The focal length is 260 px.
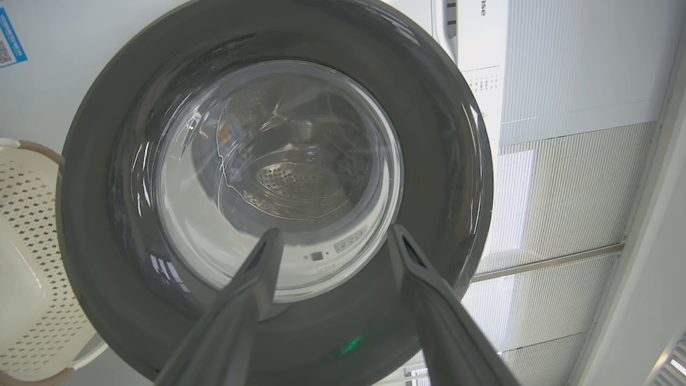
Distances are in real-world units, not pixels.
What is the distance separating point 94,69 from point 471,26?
51.9 centimetres

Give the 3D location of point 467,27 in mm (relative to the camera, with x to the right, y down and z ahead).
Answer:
(175, -226, 356)

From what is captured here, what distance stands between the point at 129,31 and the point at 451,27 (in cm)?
42.5

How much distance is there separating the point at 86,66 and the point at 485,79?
55.6cm

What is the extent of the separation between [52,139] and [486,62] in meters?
0.650

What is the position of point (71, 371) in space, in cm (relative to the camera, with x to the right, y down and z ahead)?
(-34.1, 22.9, 30.3)

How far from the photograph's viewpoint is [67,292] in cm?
40.5

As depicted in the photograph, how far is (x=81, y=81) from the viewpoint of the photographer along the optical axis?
1.103ft

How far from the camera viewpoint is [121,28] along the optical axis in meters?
0.317

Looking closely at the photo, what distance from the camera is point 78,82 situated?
1.104 ft

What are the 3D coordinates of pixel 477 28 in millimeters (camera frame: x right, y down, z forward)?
(191, -226, 359)

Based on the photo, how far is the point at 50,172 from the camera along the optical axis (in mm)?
348

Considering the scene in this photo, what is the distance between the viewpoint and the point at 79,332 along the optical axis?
13.96 inches

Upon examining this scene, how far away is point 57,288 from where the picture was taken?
1.315 ft

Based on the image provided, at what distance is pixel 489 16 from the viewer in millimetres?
358

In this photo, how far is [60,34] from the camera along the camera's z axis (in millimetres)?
312
